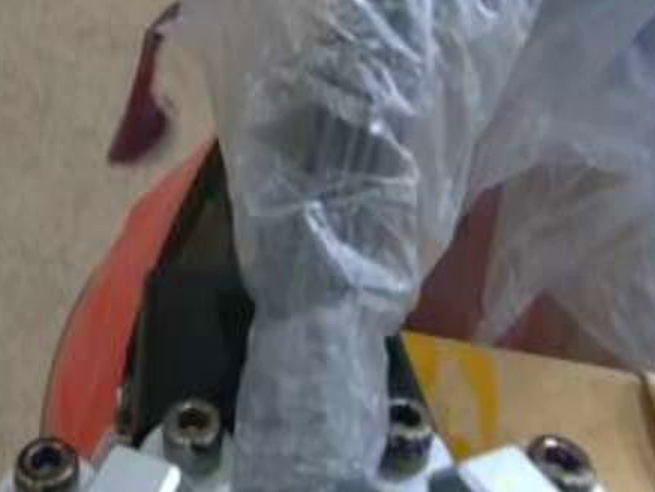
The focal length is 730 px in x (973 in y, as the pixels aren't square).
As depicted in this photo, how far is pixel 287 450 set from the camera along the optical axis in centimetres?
8.9

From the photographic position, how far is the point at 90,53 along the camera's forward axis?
26.76 inches

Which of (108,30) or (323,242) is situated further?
(108,30)

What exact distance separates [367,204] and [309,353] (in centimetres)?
1.6

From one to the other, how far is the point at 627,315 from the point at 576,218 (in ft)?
0.084

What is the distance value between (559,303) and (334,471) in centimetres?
15.2

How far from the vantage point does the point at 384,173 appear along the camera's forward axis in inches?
3.68

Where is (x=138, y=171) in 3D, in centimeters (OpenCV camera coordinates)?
(-16.7, -4.9, 62.9)

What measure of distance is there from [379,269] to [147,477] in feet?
0.116

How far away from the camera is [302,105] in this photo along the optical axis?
0.298 ft

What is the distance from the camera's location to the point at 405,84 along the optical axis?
0.093 m

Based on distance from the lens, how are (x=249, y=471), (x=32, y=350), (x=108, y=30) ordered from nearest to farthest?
(x=249, y=471), (x=32, y=350), (x=108, y=30)

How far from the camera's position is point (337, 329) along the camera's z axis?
9.2 cm

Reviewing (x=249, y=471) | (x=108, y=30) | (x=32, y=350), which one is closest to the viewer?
(x=249, y=471)

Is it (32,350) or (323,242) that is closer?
(323,242)

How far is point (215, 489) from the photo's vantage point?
9.2cm

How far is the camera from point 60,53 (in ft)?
2.170

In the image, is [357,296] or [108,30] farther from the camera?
[108,30]

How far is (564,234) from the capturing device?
216mm

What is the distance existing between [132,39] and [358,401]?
2.213 feet

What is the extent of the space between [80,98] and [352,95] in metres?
0.608

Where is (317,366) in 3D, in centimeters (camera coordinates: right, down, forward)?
(-0.2, 1.1, 9.1)

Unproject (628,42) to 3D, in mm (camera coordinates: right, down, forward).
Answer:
(67, -35, 184)
